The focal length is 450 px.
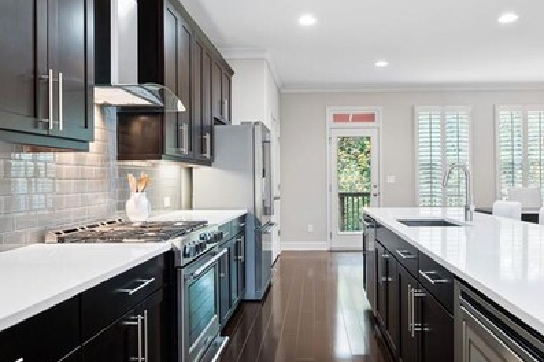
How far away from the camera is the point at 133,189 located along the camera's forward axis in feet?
10.4

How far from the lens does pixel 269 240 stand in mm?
4852

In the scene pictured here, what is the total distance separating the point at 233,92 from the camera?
5597 millimetres

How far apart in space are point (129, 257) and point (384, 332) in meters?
1.99

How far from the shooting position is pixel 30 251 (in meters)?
1.97

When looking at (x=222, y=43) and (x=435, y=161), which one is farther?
(x=435, y=161)

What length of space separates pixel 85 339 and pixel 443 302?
48.3 inches

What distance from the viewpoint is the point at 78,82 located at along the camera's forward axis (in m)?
1.90

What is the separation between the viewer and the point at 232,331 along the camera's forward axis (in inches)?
139

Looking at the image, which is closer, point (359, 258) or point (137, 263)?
point (137, 263)

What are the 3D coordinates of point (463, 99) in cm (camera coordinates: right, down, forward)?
(331, -141, 754)

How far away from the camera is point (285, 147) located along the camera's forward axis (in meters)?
7.63

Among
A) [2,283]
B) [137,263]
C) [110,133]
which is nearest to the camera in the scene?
[2,283]

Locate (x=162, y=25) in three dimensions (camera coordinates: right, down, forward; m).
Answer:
(-0.72, -1.03, 3.00)

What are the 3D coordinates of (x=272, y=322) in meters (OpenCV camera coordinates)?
(0.01, 1.16, 3.70)

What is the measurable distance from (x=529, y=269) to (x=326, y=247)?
6192 mm

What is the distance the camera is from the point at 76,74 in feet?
6.17

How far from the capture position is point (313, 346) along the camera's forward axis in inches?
125

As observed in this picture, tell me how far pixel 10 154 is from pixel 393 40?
4.33 m

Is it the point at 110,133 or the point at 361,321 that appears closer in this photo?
the point at 110,133

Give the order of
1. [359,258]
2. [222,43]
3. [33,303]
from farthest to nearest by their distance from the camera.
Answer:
[359,258]
[222,43]
[33,303]

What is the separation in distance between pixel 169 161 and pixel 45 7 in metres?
1.64

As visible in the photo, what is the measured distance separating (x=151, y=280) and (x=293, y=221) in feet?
18.7
